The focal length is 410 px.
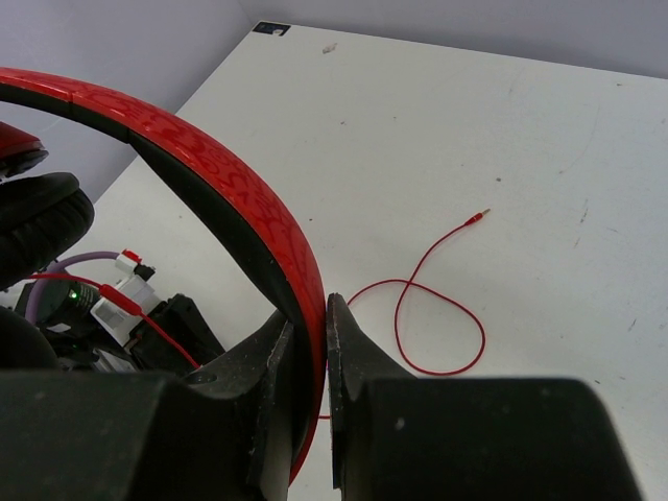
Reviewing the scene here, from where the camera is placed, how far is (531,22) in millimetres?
574

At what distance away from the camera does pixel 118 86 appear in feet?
2.719

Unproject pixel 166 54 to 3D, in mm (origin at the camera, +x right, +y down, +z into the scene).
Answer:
(-362, -436, 874)

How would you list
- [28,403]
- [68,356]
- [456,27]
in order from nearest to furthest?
[28,403] → [68,356] → [456,27]

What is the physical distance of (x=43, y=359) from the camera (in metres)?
0.158

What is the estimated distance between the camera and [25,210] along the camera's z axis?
0.119 m

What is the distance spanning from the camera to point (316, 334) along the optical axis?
0.376 ft

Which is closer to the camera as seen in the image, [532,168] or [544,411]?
[544,411]

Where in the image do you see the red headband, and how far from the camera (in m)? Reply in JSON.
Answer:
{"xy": [210, 172], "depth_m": 0.103}

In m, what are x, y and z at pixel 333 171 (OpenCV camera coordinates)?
(-0.001, -0.135, 0.651)

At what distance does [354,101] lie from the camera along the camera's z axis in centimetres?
71.2

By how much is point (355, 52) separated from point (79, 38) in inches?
20.16

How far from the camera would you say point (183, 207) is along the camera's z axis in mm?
744

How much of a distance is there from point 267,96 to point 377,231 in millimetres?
423

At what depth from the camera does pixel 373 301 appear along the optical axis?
1.706ft

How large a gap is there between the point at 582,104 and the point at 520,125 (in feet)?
0.268

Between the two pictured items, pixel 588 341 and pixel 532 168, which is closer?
pixel 588 341

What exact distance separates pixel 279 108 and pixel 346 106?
0.474ft
